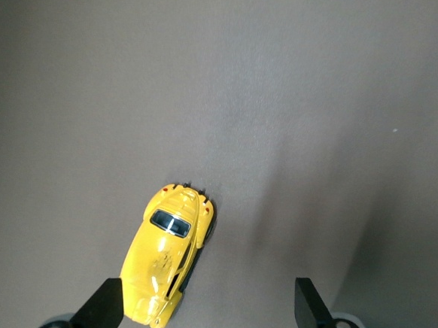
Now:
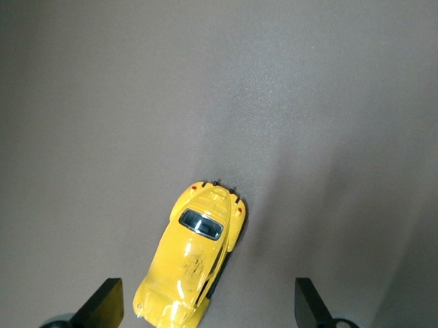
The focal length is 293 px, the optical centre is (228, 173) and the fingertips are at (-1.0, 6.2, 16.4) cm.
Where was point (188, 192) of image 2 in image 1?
[160, 193]
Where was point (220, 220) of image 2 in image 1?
[188, 219]
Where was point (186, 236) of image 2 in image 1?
[157, 235]
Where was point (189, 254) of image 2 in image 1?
[160, 251]
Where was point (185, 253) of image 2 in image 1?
[158, 250]
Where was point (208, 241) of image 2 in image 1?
[176, 238]
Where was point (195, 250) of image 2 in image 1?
[165, 247]
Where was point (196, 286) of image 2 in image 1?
[165, 279]
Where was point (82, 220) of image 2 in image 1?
[63, 221]
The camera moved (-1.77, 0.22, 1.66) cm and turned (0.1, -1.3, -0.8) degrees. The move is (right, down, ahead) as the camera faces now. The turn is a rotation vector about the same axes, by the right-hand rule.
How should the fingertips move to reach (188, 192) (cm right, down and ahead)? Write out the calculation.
In image 1: (160, 193)
Lens distortion: small
Without the rotation = (160, 193) rotated by (-0.1, 1.3, 0.8) degrees = (167, 193)
Shift in x = 167 - 188 = -21 px
Pixels from centre = 167 - 228 = -61 px
Depth = (focal length * move right - pixels from centre * move ahead) / shift = (293 * (-1.77) - (-61) * 1.66) / (-21) = (-518.61 - (-101.26)) / (-21) = -417.35 / (-21) = 19.9 cm
Right of the camera = (x - centre x) * depth / focal length = (188 - 228) * 19.9 / 293 = -2.7 cm
Down from the camera = (y - centre y) * depth / focal length = (192 - 173) * 19.9 / 293 = 1.3 cm
Offset = (right, down, depth) - fingertips = (-2.7, 1.3, 19.9) - (-1.0, 6.2, 16.4) = (-1.7, -4.9, 3.5) cm
Between the fingers? no
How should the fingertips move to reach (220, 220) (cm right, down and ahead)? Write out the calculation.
In image 1: (188, 219)
Lens distortion: small
Without the rotation = (188, 219) rotated by (-0.1, 1.3, 0.8) degrees = (194, 219)
Shift in x = 194 - 220 = -26 px
Pixels from centre = 194 - 228 = -34 px
Depth = (focal length * move right - pixels from centre * move ahead) / shift = (293 * (-1.77) - (-34) * 1.66) / (-26) = (-518.61 - (-56.44)) / (-26) = -462.17 / (-26) = 17.8 cm
Right of the camera = (x - centre x) * depth / focal length = (220 - 228) * 17.8 / 293 = -0.5 cm
Down from the camera = (y - centre y) * depth / focal length = (220 - 173) * 17.8 / 293 = 2.9 cm
Offset = (right, down, depth) - fingertips = (-0.5, 2.9, 17.8) - (-1.0, 6.2, 16.4) = (0.5, -3.3, 1.4) cm
Between the fingers? no
